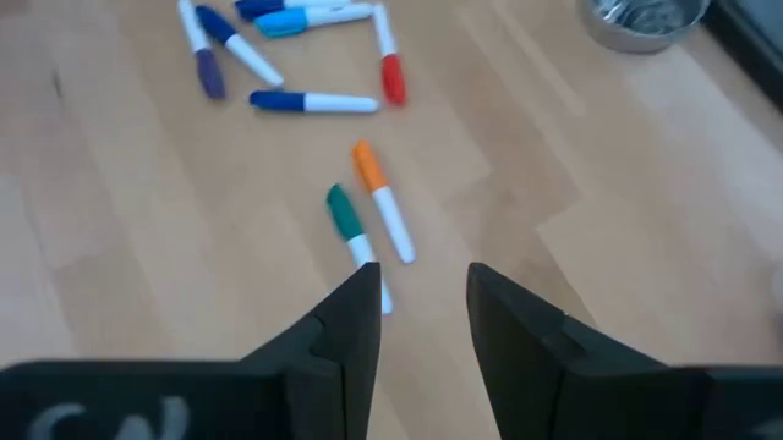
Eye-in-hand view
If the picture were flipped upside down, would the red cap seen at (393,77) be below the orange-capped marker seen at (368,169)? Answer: yes
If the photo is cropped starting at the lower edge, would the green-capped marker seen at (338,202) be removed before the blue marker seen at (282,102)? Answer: yes
